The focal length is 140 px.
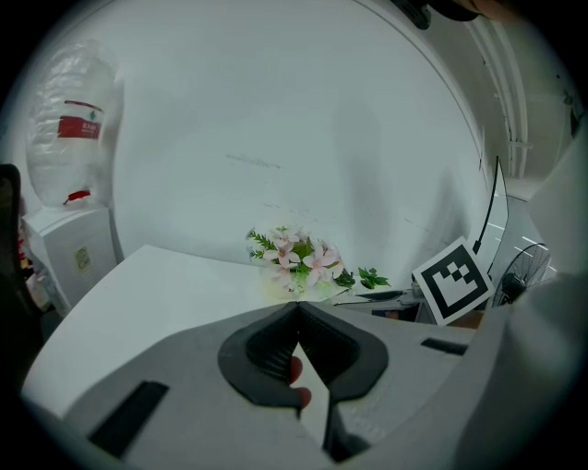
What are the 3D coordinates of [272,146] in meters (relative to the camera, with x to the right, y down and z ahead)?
(-0.061, -0.255, 0.359)

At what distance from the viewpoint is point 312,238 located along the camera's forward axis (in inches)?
12.26

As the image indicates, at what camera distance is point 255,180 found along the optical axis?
38.3 centimetres

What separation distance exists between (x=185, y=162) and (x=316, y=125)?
40.4 centimetres

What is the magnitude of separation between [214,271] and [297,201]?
1.054 ft

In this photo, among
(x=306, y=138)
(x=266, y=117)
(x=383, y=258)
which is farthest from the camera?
(x=383, y=258)

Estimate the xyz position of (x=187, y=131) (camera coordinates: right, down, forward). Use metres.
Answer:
(-0.300, -0.292, 0.282)

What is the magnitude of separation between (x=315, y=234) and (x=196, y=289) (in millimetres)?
395

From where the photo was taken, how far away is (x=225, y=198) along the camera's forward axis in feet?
1.245

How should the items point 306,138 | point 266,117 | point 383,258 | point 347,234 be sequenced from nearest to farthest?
point 266,117 < point 306,138 < point 347,234 < point 383,258

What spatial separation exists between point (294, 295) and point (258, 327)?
0.285m

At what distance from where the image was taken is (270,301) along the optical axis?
0.313m

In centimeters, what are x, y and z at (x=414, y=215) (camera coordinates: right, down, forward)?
(63.8, -10.3, 60.3)

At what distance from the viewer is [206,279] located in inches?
12.14

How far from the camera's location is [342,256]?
0.565 m

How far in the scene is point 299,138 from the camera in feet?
1.206

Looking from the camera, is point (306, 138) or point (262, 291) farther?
point (306, 138)

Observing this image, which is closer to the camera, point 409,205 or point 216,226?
point 216,226

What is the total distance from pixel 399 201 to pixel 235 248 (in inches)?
27.99

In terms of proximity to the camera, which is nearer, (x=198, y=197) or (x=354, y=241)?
(x=198, y=197)

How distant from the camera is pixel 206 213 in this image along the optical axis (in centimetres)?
37.9

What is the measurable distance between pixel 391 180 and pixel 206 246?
0.749 metres

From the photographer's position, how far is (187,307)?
8.57 inches
